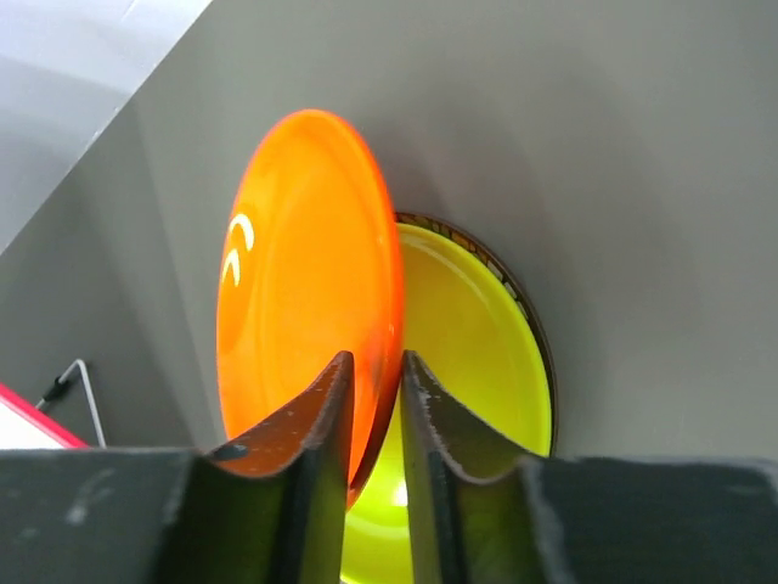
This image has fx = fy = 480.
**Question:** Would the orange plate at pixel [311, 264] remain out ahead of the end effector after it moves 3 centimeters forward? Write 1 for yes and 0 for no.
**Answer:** 1

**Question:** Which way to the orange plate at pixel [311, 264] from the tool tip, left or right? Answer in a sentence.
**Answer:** Relative to the gripper, the orange plate at pixel [311, 264] is on the left.

